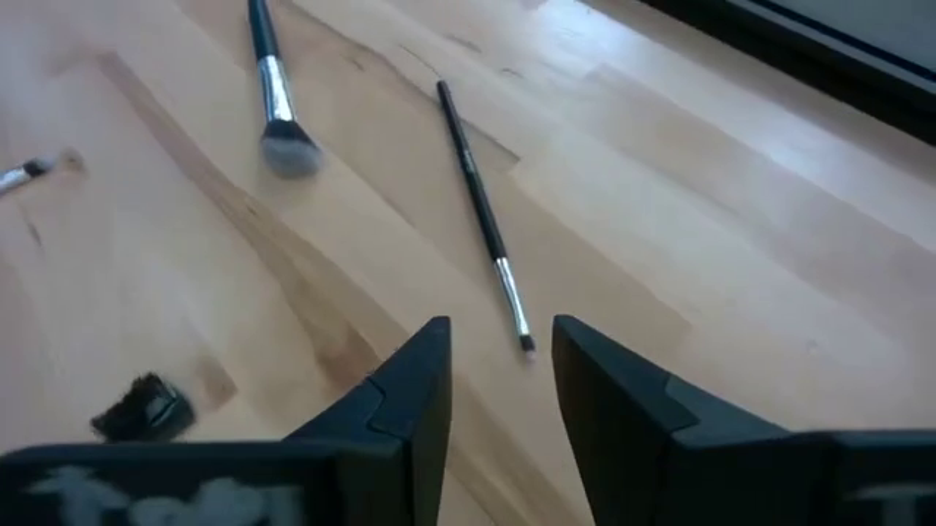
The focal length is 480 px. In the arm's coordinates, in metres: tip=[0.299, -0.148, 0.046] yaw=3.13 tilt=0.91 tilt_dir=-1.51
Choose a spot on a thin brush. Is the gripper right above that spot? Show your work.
Thin brush: at (480, 212)
Where the gripper would land: (514, 408)
Gap right in the image ≈ -0.010 m
Gap up in the image ≈ 0.079 m
Image right, in the arm's axes = (cos(yaw), sin(yaw)) = (cos(3.13), sin(3.13)) = (-1.000, 0.012)
Image up, in the arm's axes = (-sin(yaw), cos(yaw)) = (-0.012, -1.000)
Move = gap right × image right + gap up × image up = -0.010 × (-1.000, 0.012) + 0.079 × (-0.012, -1.000) = (0.009, -0.079) m
New position = tip + move = (0.299, -0.148) + (0.009, -0.079) = (0.308, -0.227) m
Length of the move = √(0.009² + (-0.079)²) = 0.080 m
Lined up (within 0.02 m)? 0.080 ≥ 0.02, so no
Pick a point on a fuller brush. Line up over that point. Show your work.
Fuller brush: at (271, 88)
Where the gripper would land: (514, 408)
Gap right in the image ≈ -0.110 m
Gap up in the image ≈ 0.151 m
Image right, in the arm's axes = (cos(yaw), sin(yaw)) = (cos(3.13), sin(3.13)) = (-1.000, 0.012)
Image up, in the arm's axes = (-sin(yaw), cos(yaw)) = (-0.012, -1.000)
Move = gap right × image right + gap up × image up = -0.110 × (-1.000, 0.012) + 0.151 × (-0.012, -1.000) = (0.108, -0.152) m
New position = tip + move = (0.299, -0.148) + (0.108, -0.152) = (0.407, -0.300) m
Length of the move = √(0.108² + (-0.152)²) = 0.186 m
Lined up before the move (within 0.02 m)? 0.186 ≥ 0.02, so no
